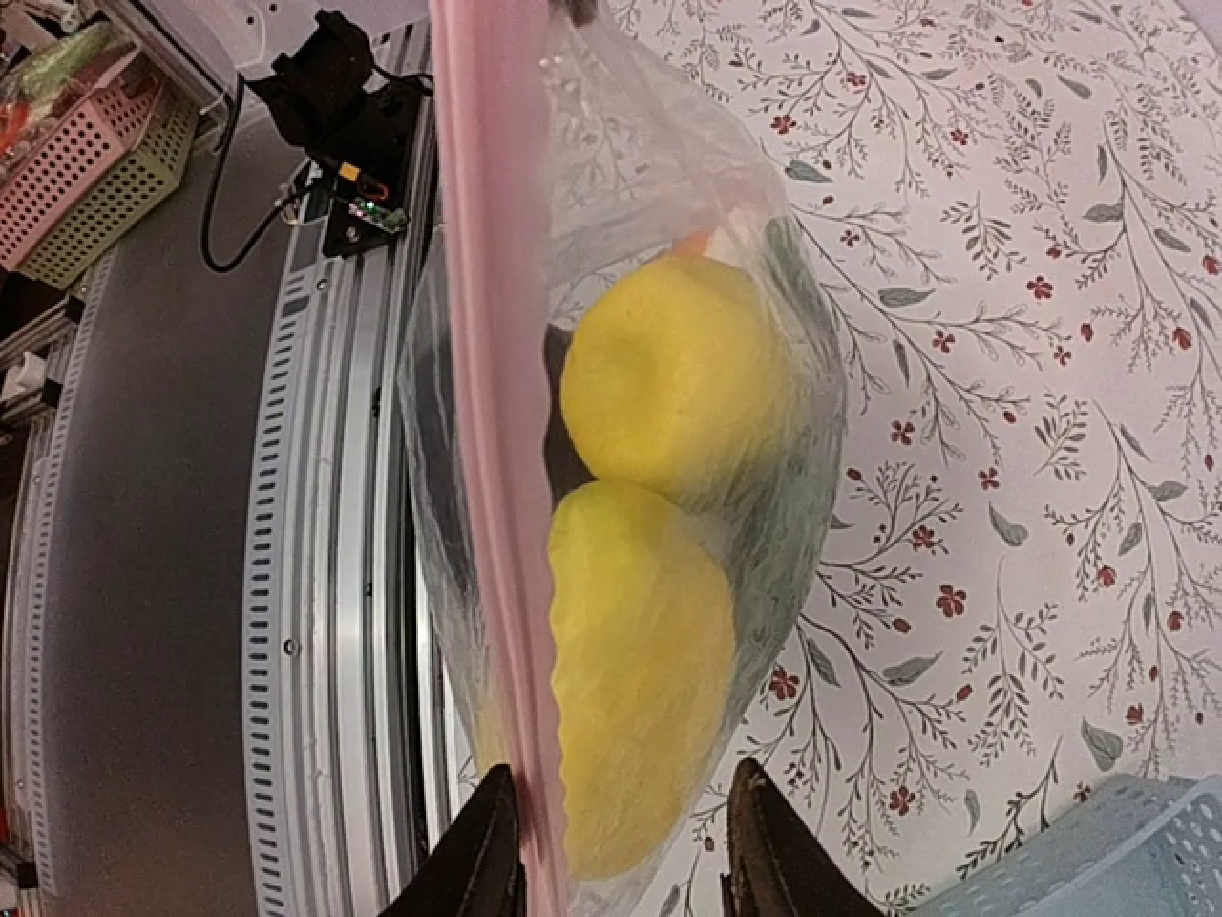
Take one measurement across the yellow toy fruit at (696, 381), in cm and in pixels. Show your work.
Actual span ≈ 6.2 cm
Edges: (573, 343), (789, 410)
Apparent span = √((789 - 573)² + (410 - 343)²) = 226 px
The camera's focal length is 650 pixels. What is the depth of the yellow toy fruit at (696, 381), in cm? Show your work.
Depth = focal length × actual span / apparent span = 650 × 6.2 / 226 = 17.8 cm
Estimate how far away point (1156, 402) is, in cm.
28.9
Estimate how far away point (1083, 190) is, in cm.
33.6
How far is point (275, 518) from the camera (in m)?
0.416
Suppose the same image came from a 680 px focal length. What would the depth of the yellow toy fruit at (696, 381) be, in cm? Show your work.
Depth = focal length × actual span / apparent span = 680 × 6.2 / 226 = 18.7 cm
